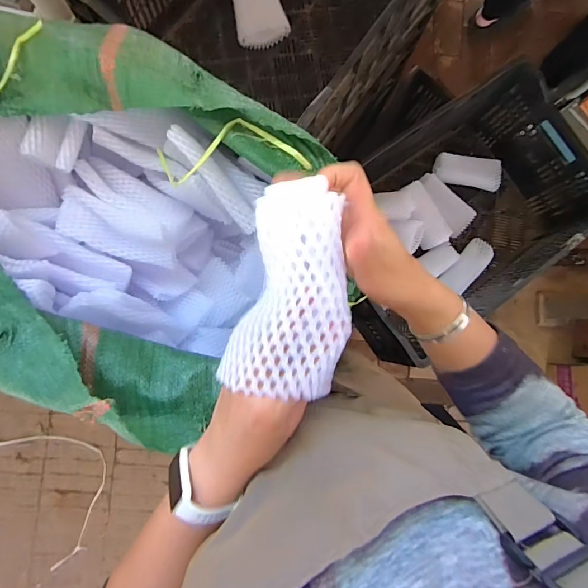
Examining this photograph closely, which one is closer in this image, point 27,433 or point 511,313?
point 27,433

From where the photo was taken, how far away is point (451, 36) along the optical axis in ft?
5.14

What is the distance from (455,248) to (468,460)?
2.524ft

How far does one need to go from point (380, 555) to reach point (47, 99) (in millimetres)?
552

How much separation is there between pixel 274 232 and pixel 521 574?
0.760 feet

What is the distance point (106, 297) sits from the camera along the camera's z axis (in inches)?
18.34

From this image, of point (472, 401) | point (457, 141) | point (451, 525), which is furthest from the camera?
point (457, 141)

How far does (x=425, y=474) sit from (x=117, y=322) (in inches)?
15.36

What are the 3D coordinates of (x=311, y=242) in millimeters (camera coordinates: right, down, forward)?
(11, -34, 256)

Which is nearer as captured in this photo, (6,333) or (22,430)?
(6,333)

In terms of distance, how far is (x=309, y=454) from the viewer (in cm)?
27.8

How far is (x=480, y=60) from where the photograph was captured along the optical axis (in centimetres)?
158.2

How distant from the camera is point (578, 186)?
0.90 meters

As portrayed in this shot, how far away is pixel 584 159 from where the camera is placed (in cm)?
82.8

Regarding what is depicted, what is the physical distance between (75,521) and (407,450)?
1.48m

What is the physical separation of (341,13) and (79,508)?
1.62 m

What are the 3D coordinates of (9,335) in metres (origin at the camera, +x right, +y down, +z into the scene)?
(-0.285, 0.041, 0.381)

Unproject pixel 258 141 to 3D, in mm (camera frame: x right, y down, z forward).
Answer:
(-41, -176, 437)

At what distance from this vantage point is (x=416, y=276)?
0.28 m

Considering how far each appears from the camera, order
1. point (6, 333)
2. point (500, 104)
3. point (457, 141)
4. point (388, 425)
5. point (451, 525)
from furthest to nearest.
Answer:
point (457, 141), point (500, 104), point (6, 333), point (388, 425), point (451, 525)

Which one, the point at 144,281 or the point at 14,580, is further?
the point at 14,580

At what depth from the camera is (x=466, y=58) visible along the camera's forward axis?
161.4 centimetres

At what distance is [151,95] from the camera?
42.2 cm
